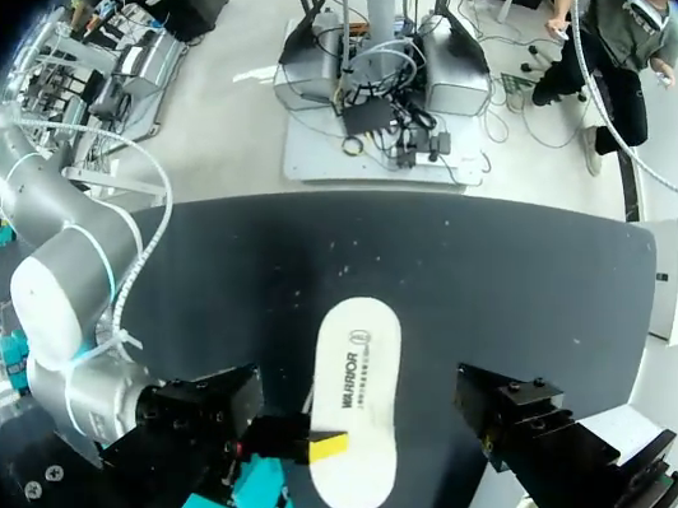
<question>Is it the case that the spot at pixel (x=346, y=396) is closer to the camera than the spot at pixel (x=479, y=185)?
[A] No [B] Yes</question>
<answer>B</answer>
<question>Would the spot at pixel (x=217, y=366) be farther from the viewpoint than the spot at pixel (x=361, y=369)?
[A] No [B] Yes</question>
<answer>B</answer>
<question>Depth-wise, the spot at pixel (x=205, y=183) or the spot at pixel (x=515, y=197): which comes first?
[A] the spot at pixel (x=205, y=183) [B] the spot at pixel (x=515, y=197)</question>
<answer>B</answer>
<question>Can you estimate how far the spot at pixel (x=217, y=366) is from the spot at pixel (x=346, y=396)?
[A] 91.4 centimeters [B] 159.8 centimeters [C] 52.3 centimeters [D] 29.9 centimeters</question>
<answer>D</answer>
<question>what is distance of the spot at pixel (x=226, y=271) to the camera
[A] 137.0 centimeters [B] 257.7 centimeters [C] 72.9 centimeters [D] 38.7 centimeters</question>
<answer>D</answer>
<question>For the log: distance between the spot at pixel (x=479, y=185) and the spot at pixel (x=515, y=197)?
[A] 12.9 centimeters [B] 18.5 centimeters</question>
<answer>B</answer>
